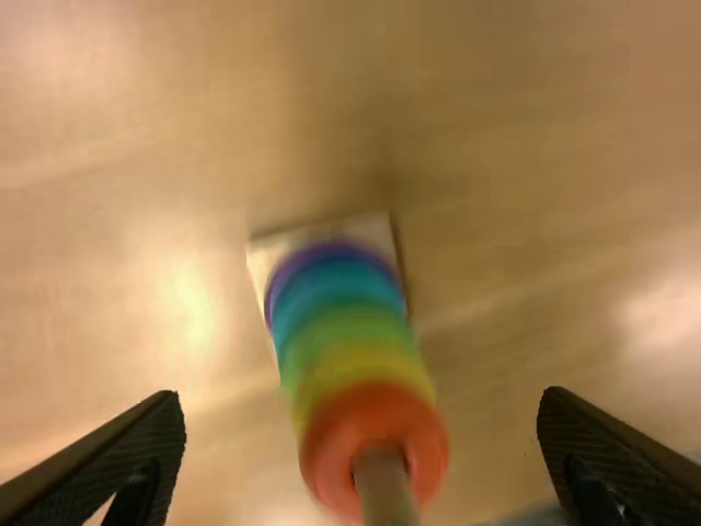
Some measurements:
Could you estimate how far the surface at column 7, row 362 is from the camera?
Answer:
approximately 25.4 centimeters
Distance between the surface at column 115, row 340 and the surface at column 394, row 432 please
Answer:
approximately 20.4 centimeters
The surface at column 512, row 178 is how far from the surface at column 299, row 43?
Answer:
approximately 14.8 centimeters
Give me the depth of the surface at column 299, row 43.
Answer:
approximately 23.0 centimeters
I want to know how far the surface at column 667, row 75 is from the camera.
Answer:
approximately 26.2 centimeters
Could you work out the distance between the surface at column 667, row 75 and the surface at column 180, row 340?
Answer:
approximately 34.4 centimeters
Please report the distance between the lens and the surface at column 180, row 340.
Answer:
approximately 26.5 centimeters
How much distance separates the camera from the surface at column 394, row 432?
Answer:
approximately 13.0 centimeters
